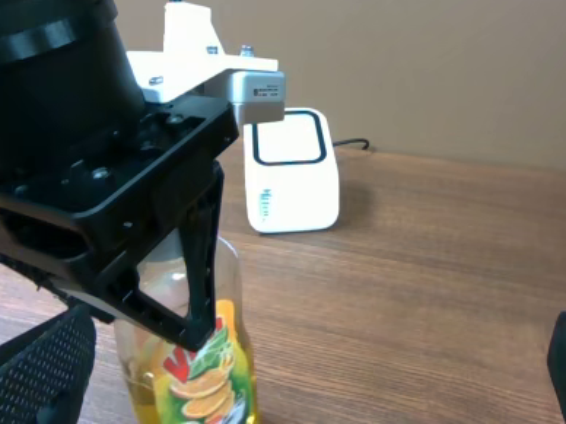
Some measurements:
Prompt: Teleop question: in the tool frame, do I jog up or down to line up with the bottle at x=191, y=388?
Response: down

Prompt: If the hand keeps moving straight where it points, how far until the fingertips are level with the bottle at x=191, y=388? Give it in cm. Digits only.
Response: 7.7

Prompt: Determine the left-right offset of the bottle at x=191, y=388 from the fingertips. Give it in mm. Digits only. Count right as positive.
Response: -59

